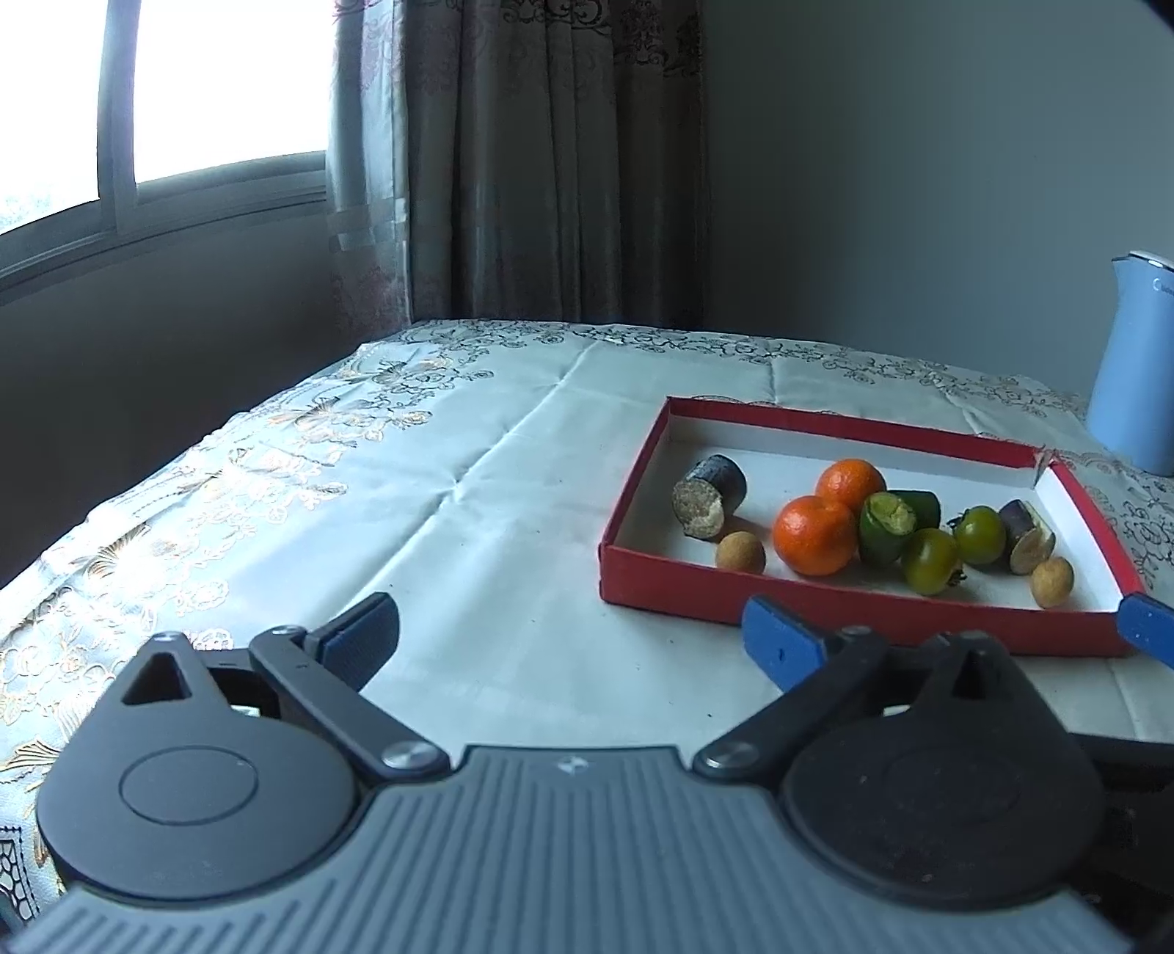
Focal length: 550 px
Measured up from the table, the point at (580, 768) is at 0.119 meters.
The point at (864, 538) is 0.027 meters above the table.
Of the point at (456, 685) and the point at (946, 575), the point at (946, 575) is higher.
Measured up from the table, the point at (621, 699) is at 0.000 meters.
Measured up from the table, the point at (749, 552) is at 0.022 meters.
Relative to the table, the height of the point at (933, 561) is 0.025 meters.
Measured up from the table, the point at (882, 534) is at 0.034 meters.
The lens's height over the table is 0.180 meters.
